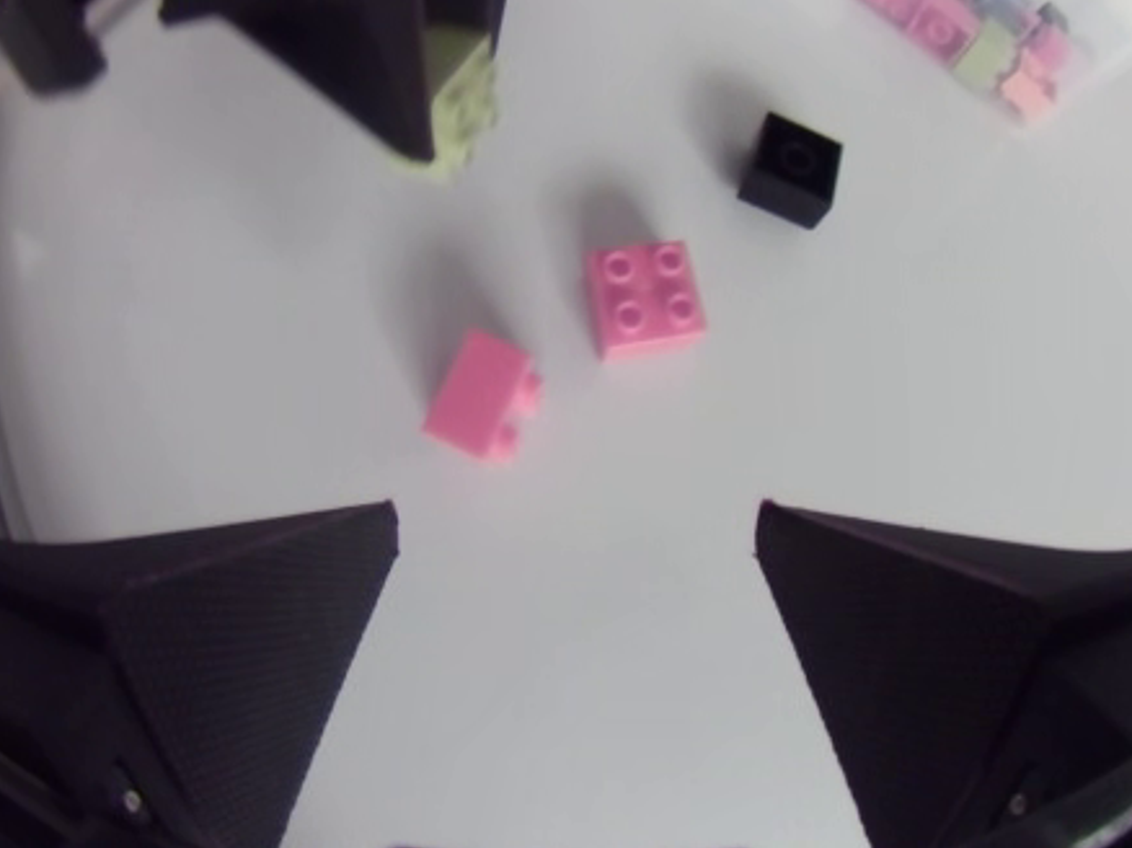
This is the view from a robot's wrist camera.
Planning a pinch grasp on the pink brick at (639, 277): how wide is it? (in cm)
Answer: 3.3 cm.
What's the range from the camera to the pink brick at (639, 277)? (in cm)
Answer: 17.7 cm.
